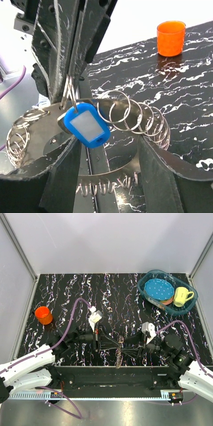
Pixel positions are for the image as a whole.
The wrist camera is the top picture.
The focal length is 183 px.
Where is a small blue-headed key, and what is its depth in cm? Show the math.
Position in the image: (85, 125)
Opposite edges: (74, 135), (100, 117)
Size in pixels = √((100 − 74)² + (135 − 117)²) = 32 px
Physical size ≈ 2.1 cm
Depth = focal length × physical size / size in pixels = 183 × 2.1 / 32 = 12.0 cm
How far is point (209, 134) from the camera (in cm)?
39.2
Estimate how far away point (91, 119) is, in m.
0.116
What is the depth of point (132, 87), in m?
0.544
